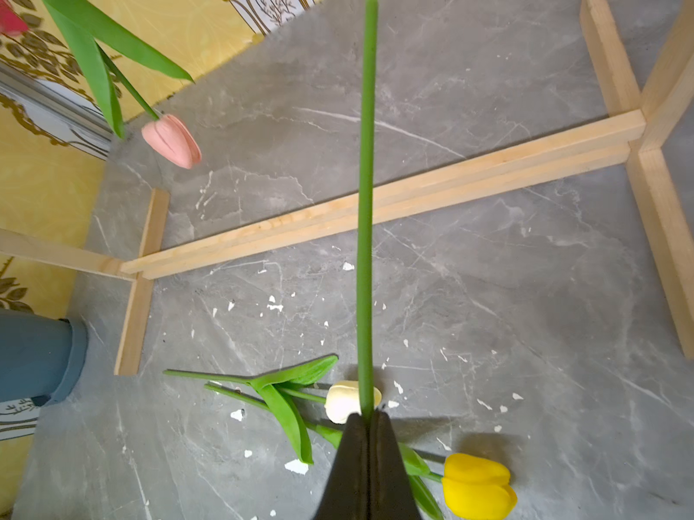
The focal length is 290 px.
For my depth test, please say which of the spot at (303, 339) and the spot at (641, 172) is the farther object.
The spot at (303, 339)
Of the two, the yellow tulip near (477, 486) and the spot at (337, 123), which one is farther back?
The spot at (337, 123)
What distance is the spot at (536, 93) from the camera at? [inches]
Approximately 10.2 inches
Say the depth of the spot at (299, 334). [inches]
Approximately 12.3 inches
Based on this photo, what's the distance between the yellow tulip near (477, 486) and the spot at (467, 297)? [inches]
Approximately 4.8 inches
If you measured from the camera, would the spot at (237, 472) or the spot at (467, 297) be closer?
The spot at (467, 297)
